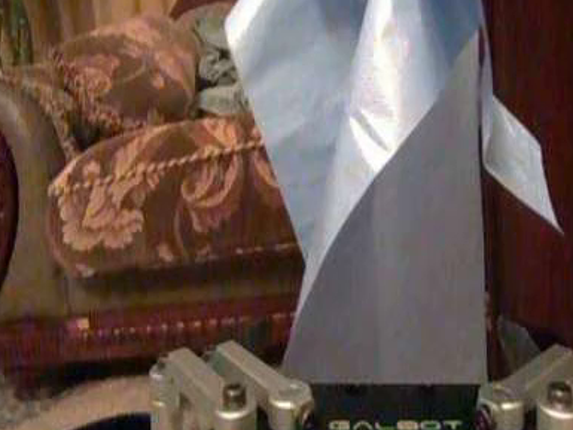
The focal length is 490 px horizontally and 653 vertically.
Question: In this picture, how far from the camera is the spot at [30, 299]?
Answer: Looks like 125 cm.

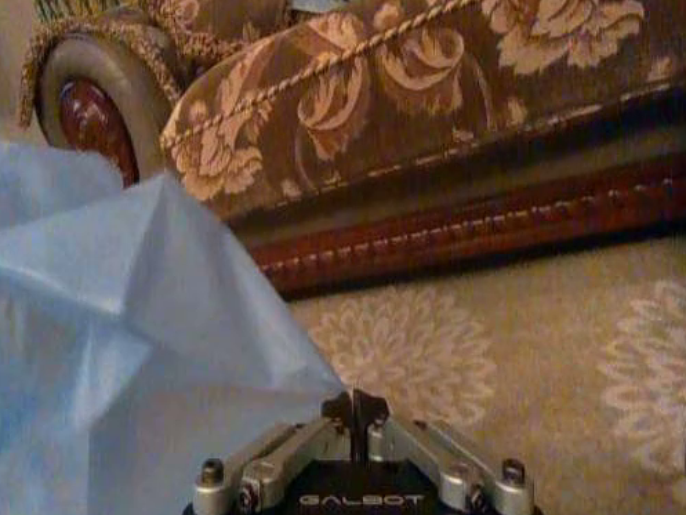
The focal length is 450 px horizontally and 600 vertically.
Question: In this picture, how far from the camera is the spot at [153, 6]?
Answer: Looks like 93 cm.

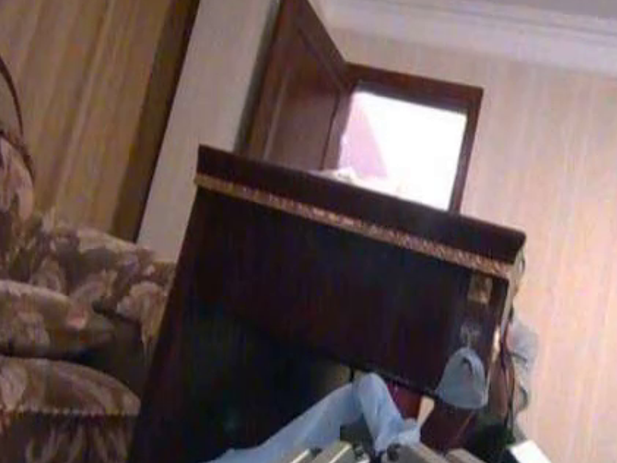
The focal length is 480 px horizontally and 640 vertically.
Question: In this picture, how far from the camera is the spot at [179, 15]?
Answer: Looks like 348 cm.

